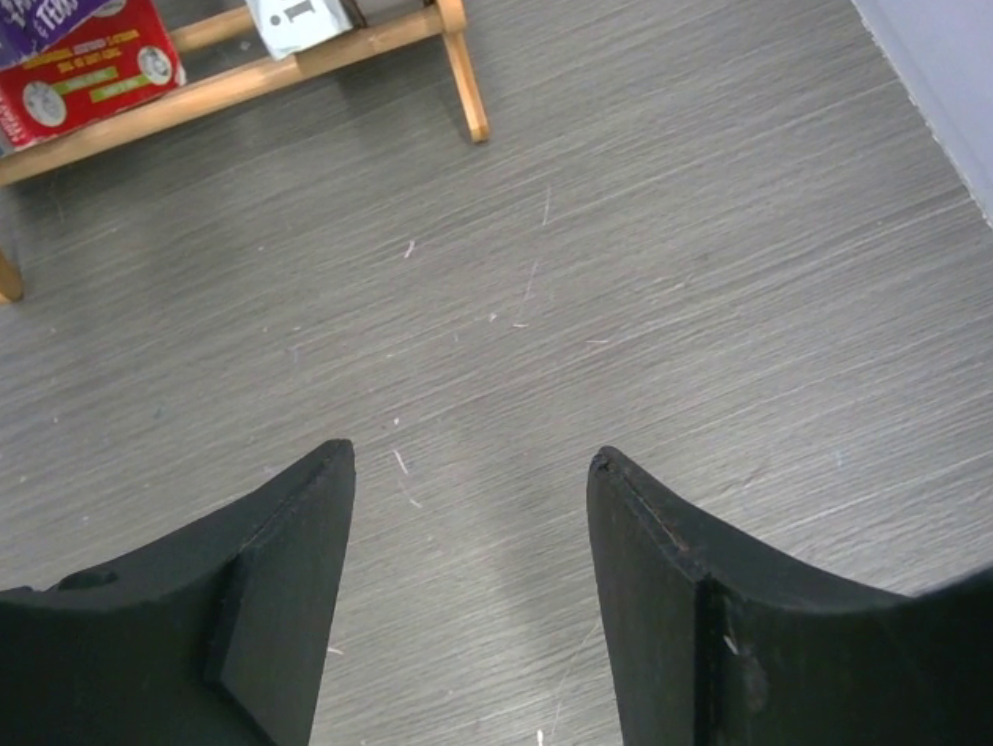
Compared with the jaws, the purple book at pixel (35, 24) is off to the left.
Projected onto the approach axis, the distance from the fingertips to the purple book at pixel (35, 24) comes to nine inches.
